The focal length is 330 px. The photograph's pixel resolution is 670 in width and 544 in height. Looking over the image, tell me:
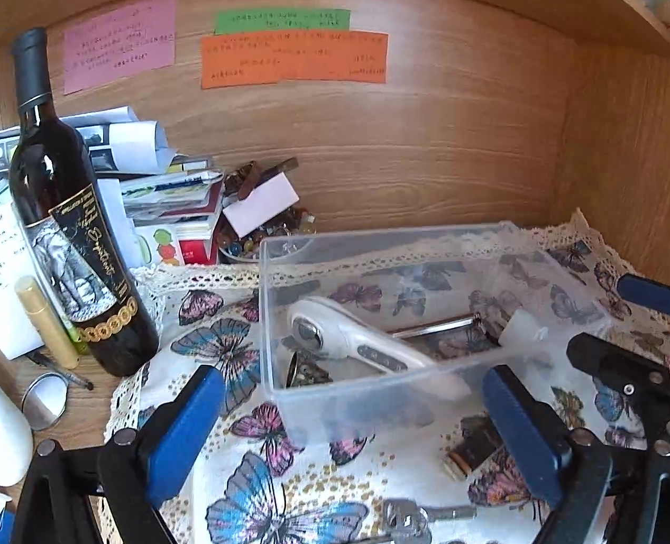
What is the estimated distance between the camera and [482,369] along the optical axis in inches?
6.72

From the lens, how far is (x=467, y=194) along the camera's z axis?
442mm

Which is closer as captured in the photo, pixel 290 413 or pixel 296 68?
pixel 290 413

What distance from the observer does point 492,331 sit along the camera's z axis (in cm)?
27.0

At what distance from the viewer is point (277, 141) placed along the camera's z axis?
0.348 m

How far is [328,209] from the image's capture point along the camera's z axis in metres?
0.410

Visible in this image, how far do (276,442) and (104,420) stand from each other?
6.05 inches

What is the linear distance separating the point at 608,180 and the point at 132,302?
1.928ft

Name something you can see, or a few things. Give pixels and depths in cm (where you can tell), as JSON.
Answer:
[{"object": "metal rod", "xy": [434, 326], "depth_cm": 27.3}, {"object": "wine bottle", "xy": [69, 231]}, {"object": "round mirror", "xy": [43, 402]}, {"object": "small dark cylinder", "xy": [473, 452], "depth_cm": 17.6}, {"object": "clear plastic box", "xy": [354, 390]}, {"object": "butterfly-print cloth", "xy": [301, 470], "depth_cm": 17.9}]

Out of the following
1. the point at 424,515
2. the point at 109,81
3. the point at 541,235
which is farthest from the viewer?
the point at 541,235

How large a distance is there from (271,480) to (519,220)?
1.718 ft

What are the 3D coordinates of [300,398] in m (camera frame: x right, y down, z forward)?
(-0.017, 0.062, 0.150)

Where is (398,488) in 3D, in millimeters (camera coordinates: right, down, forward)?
(38, 135, 168)

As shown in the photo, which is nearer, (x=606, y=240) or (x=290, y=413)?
(x=290, y=413)

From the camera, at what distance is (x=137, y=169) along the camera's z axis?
23.1 cm

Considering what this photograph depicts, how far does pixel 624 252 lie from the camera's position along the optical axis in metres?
0.319

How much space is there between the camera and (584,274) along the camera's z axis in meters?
0.355

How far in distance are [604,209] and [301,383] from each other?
0.467m
